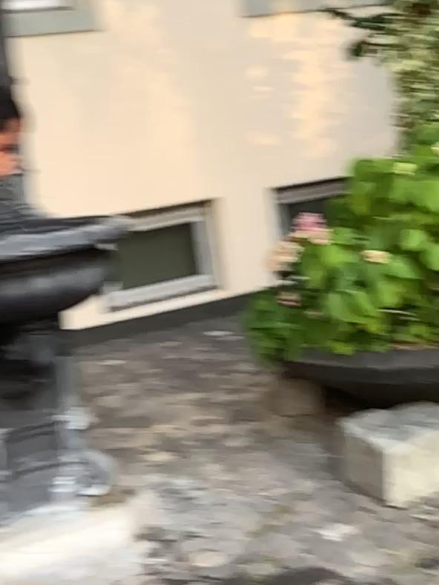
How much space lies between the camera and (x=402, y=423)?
3987 mm

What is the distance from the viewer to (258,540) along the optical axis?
12.3 ft

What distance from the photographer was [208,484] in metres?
4.24

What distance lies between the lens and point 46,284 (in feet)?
11.2

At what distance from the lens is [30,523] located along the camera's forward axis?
12.8 feet

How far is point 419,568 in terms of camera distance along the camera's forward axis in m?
3.45

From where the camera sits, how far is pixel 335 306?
4.14 metres

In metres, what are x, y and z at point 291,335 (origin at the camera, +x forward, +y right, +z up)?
(4.48, 0.27, -0.16)

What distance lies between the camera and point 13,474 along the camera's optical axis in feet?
13.1

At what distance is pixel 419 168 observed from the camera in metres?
4.17
